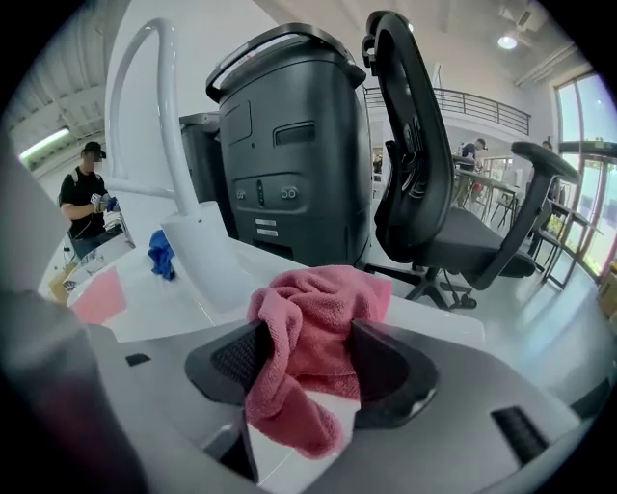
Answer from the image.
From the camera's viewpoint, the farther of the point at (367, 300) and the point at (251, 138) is the point at (251, 138).
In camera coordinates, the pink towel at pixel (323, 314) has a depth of 0.089 m.
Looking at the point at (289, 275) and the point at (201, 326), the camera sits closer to the point at (289, 275).
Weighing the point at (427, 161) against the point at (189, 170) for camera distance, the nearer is the point at (427, 161).
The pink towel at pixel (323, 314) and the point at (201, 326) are 0.150 m apart.
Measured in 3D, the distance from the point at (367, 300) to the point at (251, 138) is 0.520 m.
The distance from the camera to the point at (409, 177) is 0.362 m.
